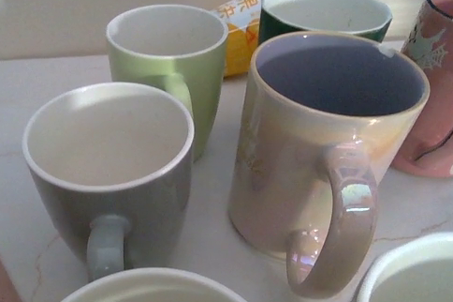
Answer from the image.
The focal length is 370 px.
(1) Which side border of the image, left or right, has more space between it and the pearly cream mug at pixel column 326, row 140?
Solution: Left.
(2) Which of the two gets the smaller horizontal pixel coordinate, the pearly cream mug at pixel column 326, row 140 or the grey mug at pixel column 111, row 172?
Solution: The grey mug.
